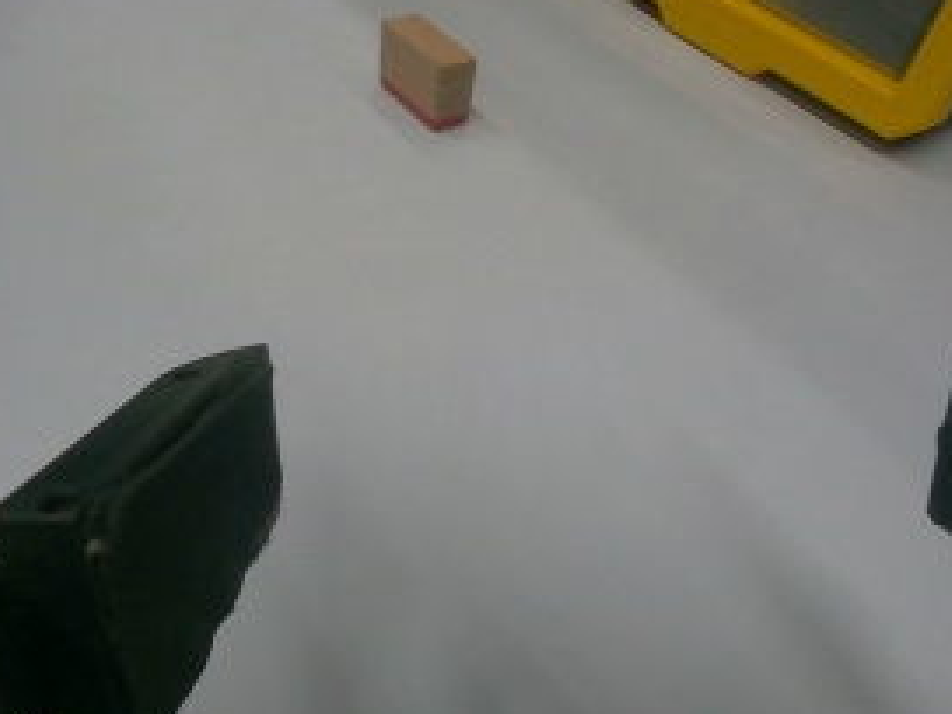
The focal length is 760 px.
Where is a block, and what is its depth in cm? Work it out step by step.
Position in the image: (428, 68)
Edge pixels: (428, 19), (428, 124)
Apparent size = 124 − 19 = 105 px
Actual size ≈ 3.5 cm
Depth = focal length × actual size / apparent size = 760 × 3.5 / 105 = 25.3 cm
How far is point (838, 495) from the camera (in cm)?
17.9
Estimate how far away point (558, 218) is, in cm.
23.6
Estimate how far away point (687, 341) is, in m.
0.21
